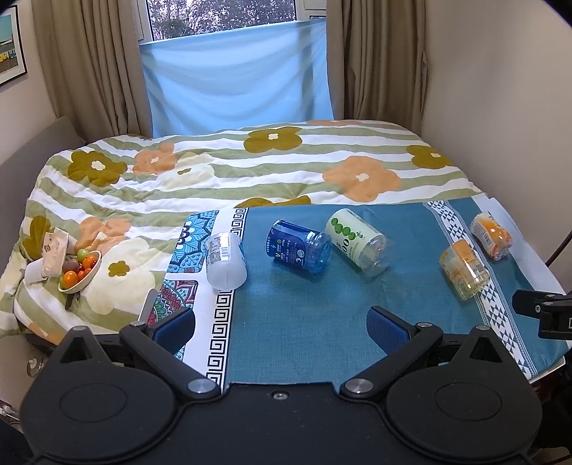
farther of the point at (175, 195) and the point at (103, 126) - The point at (103, 126)
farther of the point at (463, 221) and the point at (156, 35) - The point at (156, 35)
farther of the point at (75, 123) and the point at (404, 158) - The point at (75, 123)
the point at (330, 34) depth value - 42.1 inches
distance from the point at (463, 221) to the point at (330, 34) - 48.9 inches
